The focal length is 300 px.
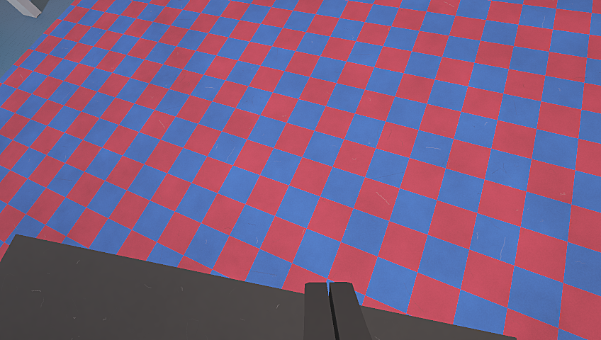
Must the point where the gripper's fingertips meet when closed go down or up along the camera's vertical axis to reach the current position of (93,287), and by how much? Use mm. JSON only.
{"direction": "down", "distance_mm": 72}

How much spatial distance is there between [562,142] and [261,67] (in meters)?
0.319

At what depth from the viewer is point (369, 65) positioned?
0.340m

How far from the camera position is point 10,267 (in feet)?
0.994

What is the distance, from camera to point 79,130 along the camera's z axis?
1.207 ft

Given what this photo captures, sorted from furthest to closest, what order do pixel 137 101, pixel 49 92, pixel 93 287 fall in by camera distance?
1. pixel 49 92
2. pixel 137 101
3. pixel 93 287

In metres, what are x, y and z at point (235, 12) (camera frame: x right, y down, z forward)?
(-0.091, -0.222, 0.415)

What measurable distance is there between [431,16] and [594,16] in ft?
0.540

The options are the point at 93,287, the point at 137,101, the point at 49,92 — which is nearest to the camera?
the point at 93,287

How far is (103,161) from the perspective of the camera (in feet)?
1.122

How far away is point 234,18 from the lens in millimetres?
410

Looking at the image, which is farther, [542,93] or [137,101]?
[137,101]

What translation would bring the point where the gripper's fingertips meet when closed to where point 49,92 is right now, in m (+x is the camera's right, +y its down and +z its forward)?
(-0.353, -0.146, 0.309)

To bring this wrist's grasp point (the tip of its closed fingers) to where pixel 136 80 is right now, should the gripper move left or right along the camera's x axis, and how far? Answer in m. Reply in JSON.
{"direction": "left", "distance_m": 0.225}

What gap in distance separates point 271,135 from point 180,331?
20.1cm

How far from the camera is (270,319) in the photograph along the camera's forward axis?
24.5 cm

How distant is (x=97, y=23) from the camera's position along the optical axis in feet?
1.492

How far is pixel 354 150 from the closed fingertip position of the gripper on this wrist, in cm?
21.5

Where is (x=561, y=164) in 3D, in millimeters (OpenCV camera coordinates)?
(230, -5, 261)

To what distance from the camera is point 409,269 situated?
0.245 metres

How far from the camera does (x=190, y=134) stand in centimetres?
33.8

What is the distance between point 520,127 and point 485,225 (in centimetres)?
10.6

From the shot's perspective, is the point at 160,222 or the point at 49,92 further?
the point at 49,92

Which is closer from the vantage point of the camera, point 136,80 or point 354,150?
point 354,150

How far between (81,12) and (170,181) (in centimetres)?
37.5

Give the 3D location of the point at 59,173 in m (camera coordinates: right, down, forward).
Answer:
(-0.280, 0.004, 0.345)

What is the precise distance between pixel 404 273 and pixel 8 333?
0.364m
